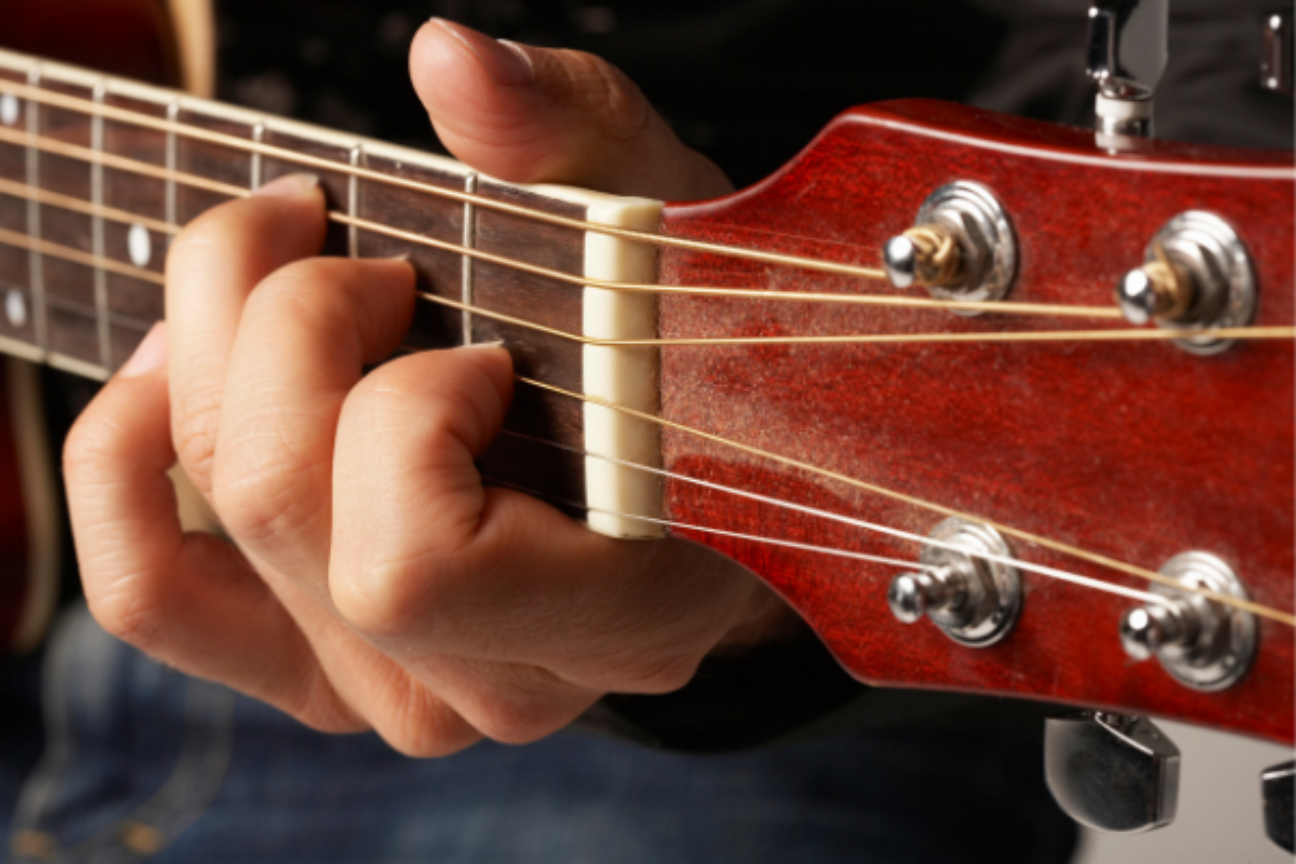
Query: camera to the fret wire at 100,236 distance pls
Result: About 32.9 cm
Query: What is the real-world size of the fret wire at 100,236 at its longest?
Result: About 4.7 cm
